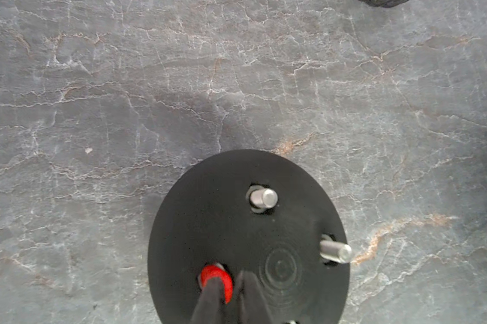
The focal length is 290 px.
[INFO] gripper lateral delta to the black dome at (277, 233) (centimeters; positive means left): -2.4
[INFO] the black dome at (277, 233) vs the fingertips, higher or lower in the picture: higher
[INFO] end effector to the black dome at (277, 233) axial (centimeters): 3.5
